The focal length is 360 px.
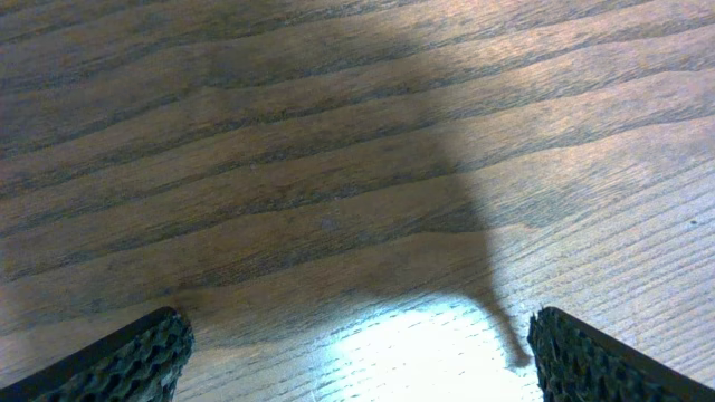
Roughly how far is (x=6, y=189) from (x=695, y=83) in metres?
0.20

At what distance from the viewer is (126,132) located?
3.50 inches

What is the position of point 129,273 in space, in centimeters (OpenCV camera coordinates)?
(-6.0, 1.9, 9.3)

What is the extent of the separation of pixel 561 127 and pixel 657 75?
0.117 ft

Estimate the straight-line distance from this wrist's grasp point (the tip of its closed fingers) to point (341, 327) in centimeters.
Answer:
1.1

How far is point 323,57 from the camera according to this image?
94 millimetres

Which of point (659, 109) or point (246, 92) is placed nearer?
point (246, 92)

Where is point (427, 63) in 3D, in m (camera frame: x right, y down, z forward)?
(0.018, -0.037, 0.098)

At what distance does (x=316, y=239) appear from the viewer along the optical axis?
0.10 metres

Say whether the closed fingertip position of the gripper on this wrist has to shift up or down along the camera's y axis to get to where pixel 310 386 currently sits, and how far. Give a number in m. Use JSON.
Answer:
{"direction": "down", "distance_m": 0.021}

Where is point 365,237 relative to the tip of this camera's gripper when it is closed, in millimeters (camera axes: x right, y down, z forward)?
(3, -23, 7)

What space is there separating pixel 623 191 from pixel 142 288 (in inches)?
5.70

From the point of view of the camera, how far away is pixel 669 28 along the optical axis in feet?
0.36

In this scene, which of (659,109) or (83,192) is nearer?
(83,192)

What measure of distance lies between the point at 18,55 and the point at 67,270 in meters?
0.05

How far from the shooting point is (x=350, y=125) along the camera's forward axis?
0.10 metres

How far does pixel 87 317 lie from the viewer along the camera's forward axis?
0.09 metres

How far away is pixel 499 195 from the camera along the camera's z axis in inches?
4.23

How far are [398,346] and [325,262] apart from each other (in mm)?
35

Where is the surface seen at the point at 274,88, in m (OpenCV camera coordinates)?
(-0.022, -0.029, 0.093)

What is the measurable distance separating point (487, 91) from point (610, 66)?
0.132 feet

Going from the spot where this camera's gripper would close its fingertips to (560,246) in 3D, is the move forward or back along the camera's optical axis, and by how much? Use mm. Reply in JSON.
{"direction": "forward", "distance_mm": 18}

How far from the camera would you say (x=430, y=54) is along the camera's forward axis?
98 mm

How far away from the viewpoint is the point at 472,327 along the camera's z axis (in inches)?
4.41
